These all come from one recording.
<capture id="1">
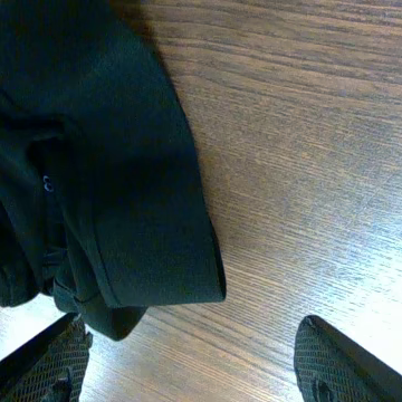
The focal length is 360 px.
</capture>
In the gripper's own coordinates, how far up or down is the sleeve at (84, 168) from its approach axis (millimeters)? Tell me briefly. Moving 4 mm up aligns it.
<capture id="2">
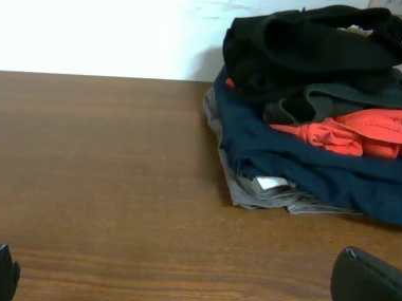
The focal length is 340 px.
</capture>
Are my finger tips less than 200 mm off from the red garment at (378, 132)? no
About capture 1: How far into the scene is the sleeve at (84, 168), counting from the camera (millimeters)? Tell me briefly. 201 mm, roughly.
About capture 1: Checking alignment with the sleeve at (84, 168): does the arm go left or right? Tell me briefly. Left, no doubt.
